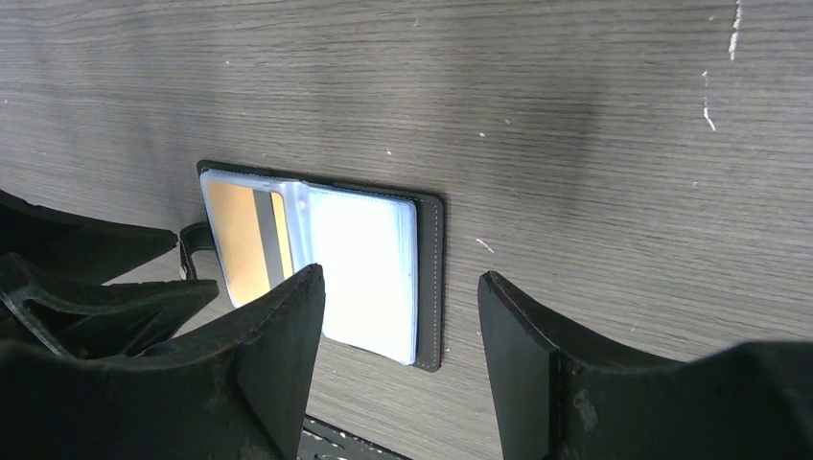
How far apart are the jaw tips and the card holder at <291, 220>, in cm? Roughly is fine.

10

